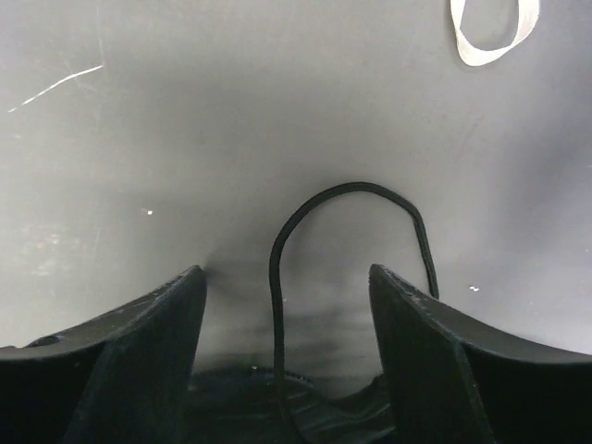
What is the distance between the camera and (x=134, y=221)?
5.42 inches

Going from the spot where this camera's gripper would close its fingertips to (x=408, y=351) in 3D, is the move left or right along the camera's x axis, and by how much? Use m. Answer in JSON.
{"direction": "right", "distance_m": 0.035}

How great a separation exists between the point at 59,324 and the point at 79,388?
9.9cm

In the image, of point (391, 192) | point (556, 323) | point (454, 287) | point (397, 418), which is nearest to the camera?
point (397, 418)

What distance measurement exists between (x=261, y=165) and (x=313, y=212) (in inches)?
1.24

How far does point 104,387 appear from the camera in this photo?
6.9 cm

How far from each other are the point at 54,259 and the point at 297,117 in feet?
0.350

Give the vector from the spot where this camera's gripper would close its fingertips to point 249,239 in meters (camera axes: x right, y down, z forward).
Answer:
(-0.016, -0.014, 0.006)

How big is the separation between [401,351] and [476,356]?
4.4 centimetres

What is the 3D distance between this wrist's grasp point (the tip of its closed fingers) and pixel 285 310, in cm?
3.0

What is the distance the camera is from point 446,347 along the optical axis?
77mm

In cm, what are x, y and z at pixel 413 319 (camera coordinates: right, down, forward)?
(3.2, 2.5, 9.7)

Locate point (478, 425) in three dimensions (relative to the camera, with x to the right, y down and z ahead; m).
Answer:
(0.033, 0.036, 0.065)

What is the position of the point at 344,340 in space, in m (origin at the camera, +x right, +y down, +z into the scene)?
(0.025, 0.060, 0.189)

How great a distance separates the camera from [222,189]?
0.474ft

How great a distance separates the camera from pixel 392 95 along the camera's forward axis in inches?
6.07

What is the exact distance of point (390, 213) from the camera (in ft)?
0.567

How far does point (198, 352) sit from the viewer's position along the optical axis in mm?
164

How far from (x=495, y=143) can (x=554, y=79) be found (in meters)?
0.043

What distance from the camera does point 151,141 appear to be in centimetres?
13.1

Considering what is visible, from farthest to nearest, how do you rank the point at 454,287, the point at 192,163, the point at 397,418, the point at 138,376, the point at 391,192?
1. the point at 454,287
2. the point at 391,192
3. the point at 192,163
4. the point at 397,418
5. the point at 138,376

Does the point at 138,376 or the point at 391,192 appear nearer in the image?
the point at 138,376

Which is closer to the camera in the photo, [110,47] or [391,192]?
[110,47]

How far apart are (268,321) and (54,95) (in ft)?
0.401

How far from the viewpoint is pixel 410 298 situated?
0.107 meters

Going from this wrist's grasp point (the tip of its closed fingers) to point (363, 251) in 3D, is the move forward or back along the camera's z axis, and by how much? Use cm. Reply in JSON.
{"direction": "forward", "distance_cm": 2.6}

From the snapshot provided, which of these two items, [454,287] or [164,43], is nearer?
[164,43]
